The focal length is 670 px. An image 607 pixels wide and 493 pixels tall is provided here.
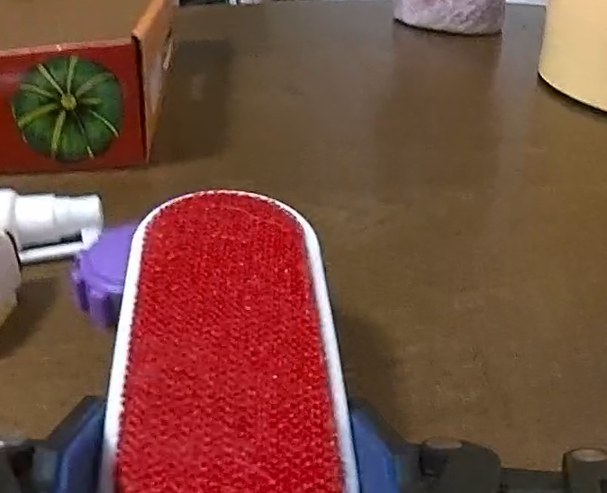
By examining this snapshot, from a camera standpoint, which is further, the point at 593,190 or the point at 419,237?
the point at 593,190

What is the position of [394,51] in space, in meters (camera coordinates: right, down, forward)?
(0.077, -0.158, 0.531)

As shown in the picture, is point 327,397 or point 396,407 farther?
point 396,407

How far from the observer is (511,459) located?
19.4cm

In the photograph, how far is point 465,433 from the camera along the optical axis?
0.203m

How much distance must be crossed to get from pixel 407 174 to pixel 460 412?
165 mm

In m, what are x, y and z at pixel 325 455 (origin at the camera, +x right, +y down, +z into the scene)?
(0.005, 0.038, 0.120)

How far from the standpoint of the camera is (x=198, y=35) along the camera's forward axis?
0.563m

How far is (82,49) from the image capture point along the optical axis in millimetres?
302

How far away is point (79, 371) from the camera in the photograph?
219 millimetres

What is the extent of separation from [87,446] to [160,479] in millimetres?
14

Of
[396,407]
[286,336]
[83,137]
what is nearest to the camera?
[286,336]

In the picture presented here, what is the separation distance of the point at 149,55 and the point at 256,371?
0.245 m

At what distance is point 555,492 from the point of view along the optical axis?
0.090 metres

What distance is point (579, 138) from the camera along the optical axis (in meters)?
0.401

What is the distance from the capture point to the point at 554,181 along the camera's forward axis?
34.8 centimetres

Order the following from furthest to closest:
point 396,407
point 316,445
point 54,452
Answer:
point 396,407, point 316,445, point 54,452

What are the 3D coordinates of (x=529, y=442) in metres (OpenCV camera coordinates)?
(0.073, 0.062, 0.199)

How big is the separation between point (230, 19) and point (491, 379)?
483 mm

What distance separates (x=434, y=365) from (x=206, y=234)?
103 millimetres

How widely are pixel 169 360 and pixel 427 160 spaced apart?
0.841ft

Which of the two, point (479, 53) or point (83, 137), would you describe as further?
point (479, 53)

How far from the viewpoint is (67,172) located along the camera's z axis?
1.113ft
